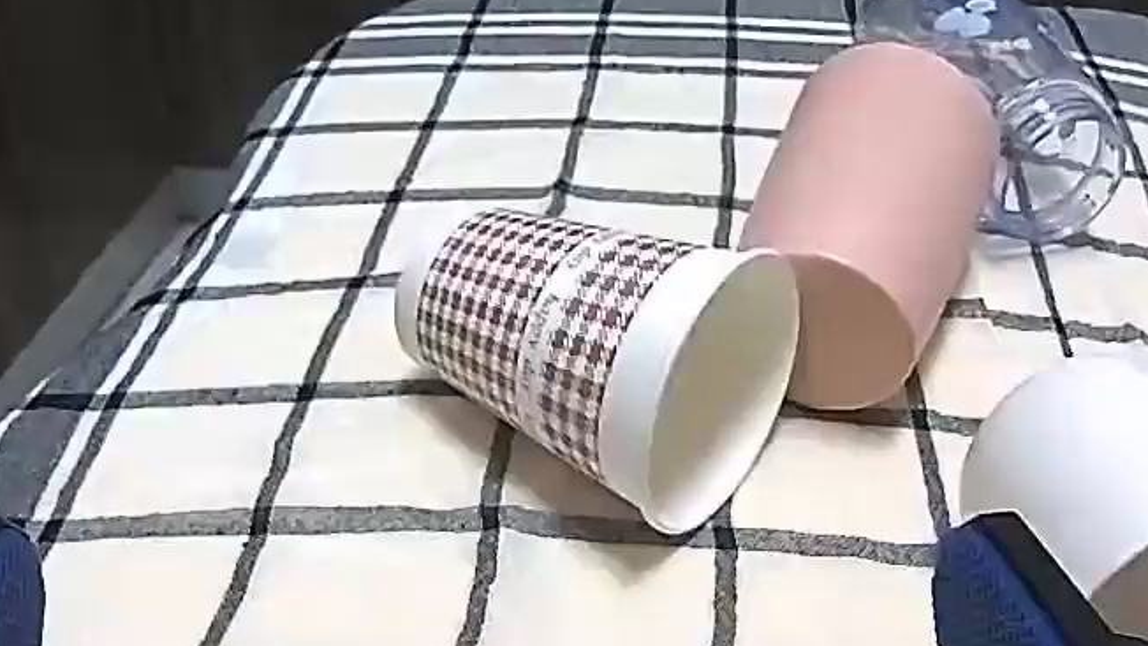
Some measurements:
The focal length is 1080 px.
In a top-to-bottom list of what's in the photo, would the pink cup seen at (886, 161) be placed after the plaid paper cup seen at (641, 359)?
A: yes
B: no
B
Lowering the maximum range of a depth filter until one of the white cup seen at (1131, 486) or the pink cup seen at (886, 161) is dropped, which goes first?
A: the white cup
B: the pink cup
B
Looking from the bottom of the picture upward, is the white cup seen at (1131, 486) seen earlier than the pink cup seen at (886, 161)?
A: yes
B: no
A
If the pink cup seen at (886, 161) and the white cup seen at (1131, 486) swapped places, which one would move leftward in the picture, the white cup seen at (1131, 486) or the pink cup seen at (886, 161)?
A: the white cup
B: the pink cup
A
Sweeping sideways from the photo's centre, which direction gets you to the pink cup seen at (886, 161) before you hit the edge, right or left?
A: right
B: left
A
